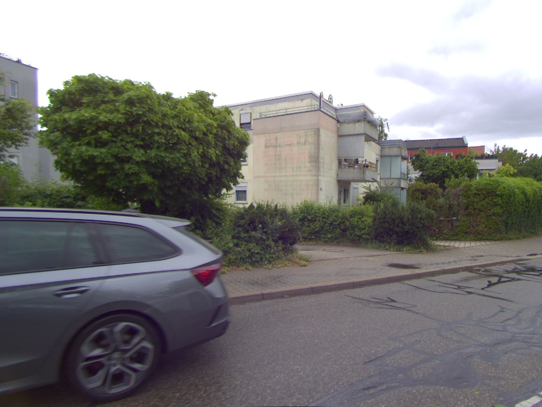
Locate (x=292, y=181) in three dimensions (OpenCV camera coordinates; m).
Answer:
(1.33, -1.25, 20.01)

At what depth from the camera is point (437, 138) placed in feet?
159

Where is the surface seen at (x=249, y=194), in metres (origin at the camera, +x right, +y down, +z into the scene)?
(-1.57, -0.67, 24.88)

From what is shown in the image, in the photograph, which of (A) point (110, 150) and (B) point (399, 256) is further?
(B) point (399, 256)

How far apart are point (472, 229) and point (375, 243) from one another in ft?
21.1

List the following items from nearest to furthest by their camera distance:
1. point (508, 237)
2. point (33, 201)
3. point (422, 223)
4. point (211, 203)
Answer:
point (33, 201), point (211, 203), point (422, 223), point (508, 237)

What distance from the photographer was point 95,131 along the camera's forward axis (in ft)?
21.9

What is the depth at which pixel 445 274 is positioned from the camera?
7729mm

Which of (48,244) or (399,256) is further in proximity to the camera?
(399,256)

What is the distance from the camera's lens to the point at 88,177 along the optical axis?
22.1 feet

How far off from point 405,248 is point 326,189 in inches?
380

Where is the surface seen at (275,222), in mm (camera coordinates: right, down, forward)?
(129, 461, 8338)

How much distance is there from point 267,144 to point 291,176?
2.66 m

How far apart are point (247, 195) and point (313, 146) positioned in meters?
7.52

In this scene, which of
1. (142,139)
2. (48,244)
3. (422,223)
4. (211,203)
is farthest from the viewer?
(422,223)

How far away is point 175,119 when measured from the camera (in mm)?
7356

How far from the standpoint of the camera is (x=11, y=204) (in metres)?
7.31

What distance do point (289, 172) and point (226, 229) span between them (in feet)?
55.5

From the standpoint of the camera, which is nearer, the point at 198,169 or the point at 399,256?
the point at 198,169

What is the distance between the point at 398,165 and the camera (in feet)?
96.8

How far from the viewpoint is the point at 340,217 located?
13614mm

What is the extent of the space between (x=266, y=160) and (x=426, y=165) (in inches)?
735

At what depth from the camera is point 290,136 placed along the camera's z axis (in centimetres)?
2009
